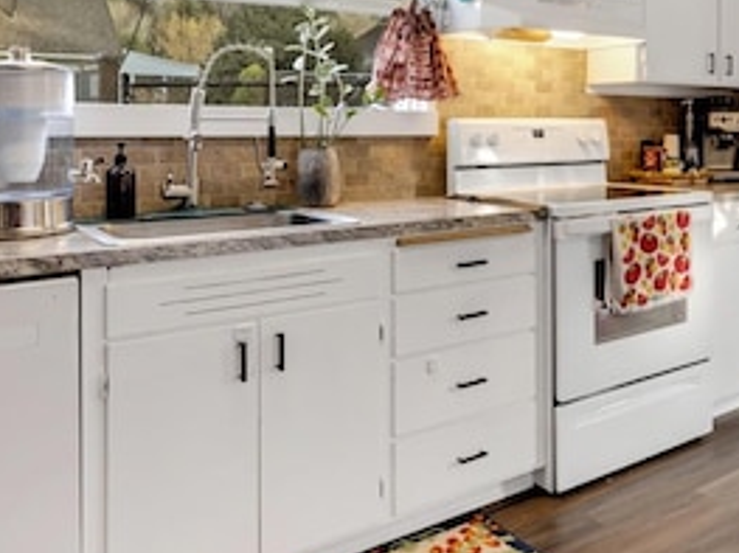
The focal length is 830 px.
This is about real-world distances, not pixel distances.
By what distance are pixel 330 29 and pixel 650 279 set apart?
1424 millimetres

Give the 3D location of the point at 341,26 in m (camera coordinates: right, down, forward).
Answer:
(-0.09, -0.90, 2.96)

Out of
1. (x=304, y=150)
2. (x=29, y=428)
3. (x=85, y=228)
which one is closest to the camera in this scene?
(x=29, y=428)

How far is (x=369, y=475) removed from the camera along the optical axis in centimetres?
240

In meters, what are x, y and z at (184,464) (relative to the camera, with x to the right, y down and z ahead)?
(-0.40, 0.42, 2.14)

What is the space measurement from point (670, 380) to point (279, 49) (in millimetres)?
1795

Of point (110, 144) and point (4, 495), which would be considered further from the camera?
point (110, 144)

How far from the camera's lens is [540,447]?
270cm

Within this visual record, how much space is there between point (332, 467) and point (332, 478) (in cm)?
3

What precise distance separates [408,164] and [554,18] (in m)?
0.76

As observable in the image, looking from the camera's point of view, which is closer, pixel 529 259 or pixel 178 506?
pixel 178 506

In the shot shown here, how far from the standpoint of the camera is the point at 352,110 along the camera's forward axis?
2866 millimetres

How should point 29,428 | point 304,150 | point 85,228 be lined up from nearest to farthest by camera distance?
point 29,428 < point 85,228 < point 304,150

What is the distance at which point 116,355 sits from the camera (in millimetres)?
2022

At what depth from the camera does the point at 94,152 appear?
8.49ft

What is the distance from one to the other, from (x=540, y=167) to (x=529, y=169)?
0.21ft

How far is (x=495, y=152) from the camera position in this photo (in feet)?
10.3

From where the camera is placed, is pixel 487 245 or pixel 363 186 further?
pixel 363 186

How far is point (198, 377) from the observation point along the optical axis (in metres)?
2.12

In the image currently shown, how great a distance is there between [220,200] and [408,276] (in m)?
0.73

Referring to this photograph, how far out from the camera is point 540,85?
3.36m

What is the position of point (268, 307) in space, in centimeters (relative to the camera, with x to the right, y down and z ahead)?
(-23, 7, 218)

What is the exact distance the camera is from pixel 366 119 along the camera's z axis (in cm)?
293
